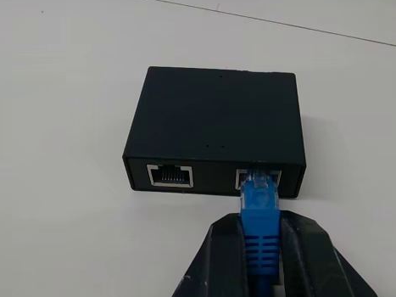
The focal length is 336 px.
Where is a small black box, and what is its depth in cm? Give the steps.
Pixel: (211, 116)
Opposite edges: (130, 127), (302, 136)
Size in pixels = √((302 - 130)² + (136 - 127)²) = 172 px
Physical size ≈ 5.5 cm
Distance = focal length · physical size / size in pixels = 336 · 5.5 / 172 = 10.7 cm
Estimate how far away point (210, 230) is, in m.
0.083
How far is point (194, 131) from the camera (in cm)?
10.7
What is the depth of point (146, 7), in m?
0.206
